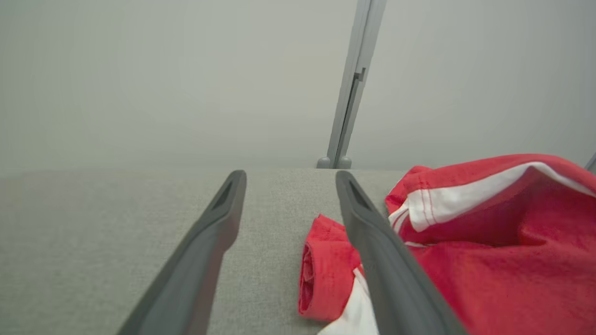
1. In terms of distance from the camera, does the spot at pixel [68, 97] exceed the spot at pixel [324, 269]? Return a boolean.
True
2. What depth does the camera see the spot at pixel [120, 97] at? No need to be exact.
55 cm
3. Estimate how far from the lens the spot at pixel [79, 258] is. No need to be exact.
21 cm
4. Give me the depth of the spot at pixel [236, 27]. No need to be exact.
51 cm
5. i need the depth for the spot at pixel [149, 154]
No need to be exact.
63 cm
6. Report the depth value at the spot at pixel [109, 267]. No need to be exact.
20 cm
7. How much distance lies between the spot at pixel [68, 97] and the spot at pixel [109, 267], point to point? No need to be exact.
56 cm
